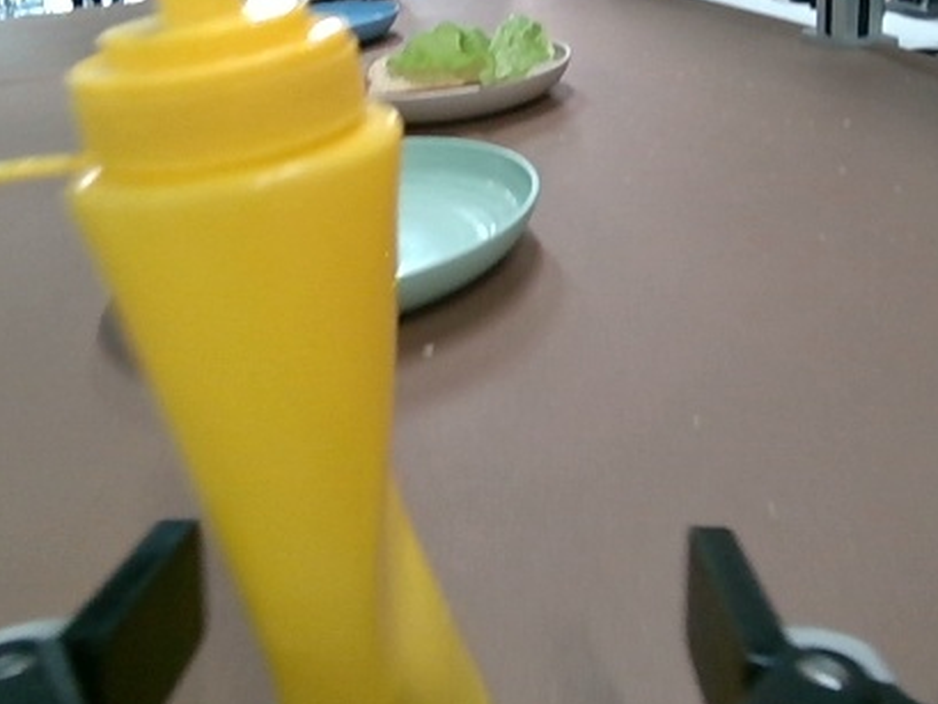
**Which way is the yellow squeeze bottle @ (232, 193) from the gripper, left or right?**
The side of the gripper that the yellow squeeze bottle is on is the left.

**How far past the fingertips, in the pointing direction, is the mint-green plate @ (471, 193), in centimeters?**
The fingertips would come level with the mint-green plate after a forward move of 29.5 centimeters.

**Is the arm lined up on the mint-green plate, give or take 3 centimeters? Yes or no?**
no

